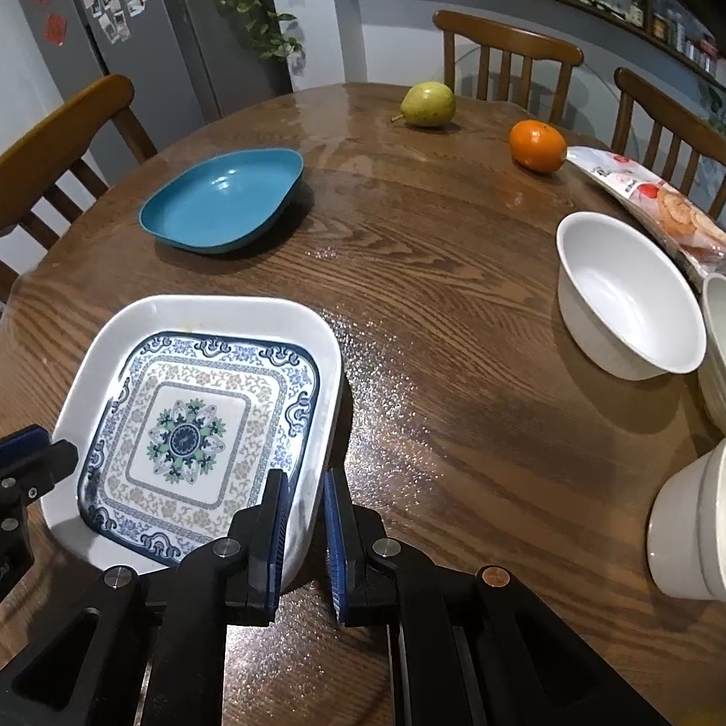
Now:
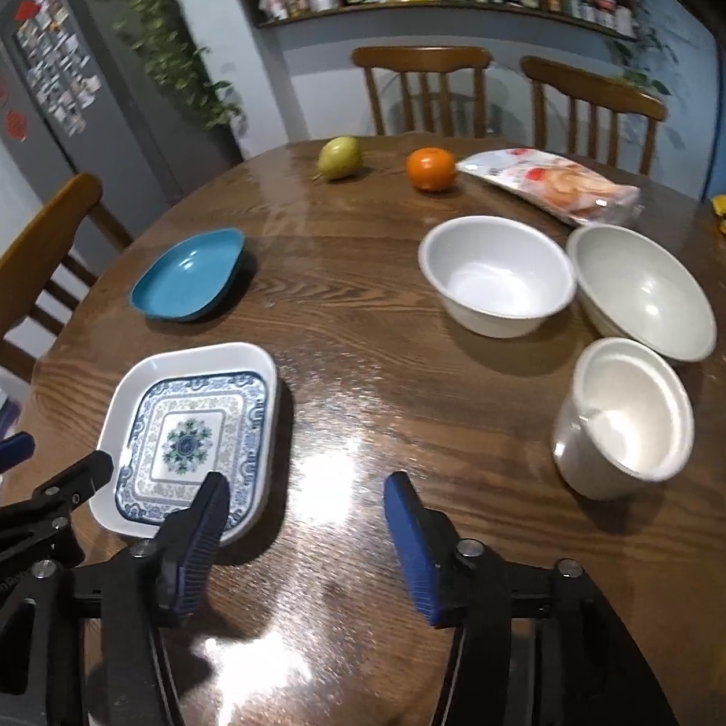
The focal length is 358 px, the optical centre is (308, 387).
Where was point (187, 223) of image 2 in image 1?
[227, 139]
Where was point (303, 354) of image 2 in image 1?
[372, 335]
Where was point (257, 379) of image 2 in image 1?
[304, 360]
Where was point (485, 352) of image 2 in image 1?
[597, 388]
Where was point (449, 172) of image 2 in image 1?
[559, 155]
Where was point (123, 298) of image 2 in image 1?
[132, 214]
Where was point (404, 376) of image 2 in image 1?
[505, 398]
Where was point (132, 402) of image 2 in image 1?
[116, 356]
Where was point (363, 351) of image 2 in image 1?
[454, 349]
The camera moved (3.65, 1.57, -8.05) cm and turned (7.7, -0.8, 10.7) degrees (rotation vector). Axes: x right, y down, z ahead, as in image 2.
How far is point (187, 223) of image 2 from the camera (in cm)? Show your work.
Match in image 1: (227, 139)
Lens distortion: too large to triangulate
Depth ≈ 46.1 cm
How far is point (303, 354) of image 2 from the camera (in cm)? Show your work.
Match in image 1: (372, 335)
Lens distortion: small
Corrected for the turn = (372, 335) rotated by (-7.7, 0.8, -10.7) degrees = (370, 372)
Shift in x = 370 − 303 = 67 px
Pixels from centre = 370 − 308 = 62 px
Depth = (focal length × move right − pixels from centre × move ahead) / shift = (358 × 3.65 − 62 × (-8.05)) / 67 = (1306.7 − (-499.1)) / 67 = 1805.8 / 67 = 27.0 cm
